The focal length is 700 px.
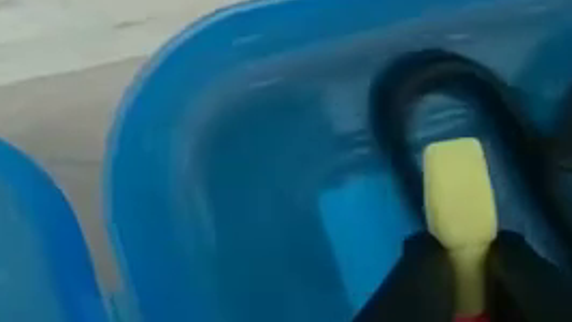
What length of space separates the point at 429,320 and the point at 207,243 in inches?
2.48

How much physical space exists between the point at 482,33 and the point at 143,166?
2.68 inches

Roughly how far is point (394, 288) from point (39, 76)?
82mm

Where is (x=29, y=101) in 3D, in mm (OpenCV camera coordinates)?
(-45, -11, 133)

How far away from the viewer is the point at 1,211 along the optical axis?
127mm

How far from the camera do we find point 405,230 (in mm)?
131

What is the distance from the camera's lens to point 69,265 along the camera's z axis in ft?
0.42

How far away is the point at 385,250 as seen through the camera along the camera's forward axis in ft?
0.43

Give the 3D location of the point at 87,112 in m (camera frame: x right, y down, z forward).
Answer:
(-0.035, -0.009, 0.133)

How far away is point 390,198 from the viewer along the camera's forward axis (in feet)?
0.43

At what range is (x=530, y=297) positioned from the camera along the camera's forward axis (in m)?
0.08

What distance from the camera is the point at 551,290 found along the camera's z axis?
3.18 inches

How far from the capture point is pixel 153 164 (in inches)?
5.07

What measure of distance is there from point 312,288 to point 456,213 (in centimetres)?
4.0

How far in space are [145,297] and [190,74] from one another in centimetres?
4.0

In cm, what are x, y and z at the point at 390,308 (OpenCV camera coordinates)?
(1.2, 1.7, 7.9)

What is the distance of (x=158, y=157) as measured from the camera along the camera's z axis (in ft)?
0.42
